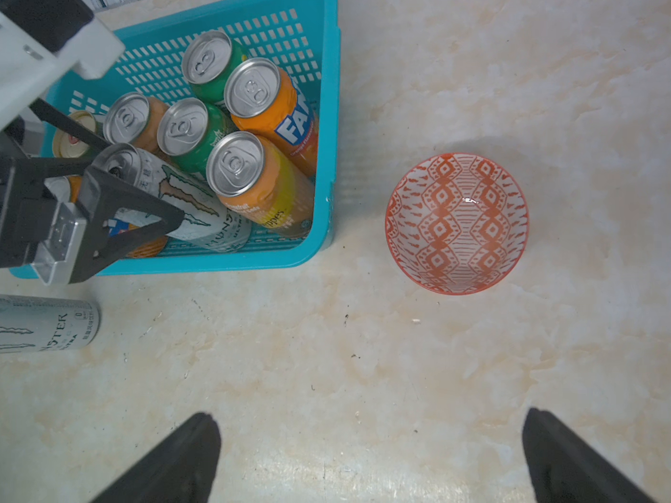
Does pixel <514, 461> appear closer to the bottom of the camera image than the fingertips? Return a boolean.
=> True.
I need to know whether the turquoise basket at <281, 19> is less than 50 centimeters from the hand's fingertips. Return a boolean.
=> True
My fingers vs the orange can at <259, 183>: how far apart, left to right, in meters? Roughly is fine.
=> 0.09 meters left to line up with the orange can at <259, 183>.
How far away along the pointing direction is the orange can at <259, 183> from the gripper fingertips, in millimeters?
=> Estimated 181 millimeters.
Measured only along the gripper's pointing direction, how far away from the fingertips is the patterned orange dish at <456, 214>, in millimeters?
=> 221 millimeters from the fingertips.
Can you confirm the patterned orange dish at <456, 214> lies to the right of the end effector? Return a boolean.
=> True
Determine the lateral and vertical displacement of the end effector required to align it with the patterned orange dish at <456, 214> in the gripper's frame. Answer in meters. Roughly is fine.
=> The in-plane displacement from the gripper axis to the patterned orange dish at <456, 214> amounts to 0.08 meters right and 0.04 meters down.
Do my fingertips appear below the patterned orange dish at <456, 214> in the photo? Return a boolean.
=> True.
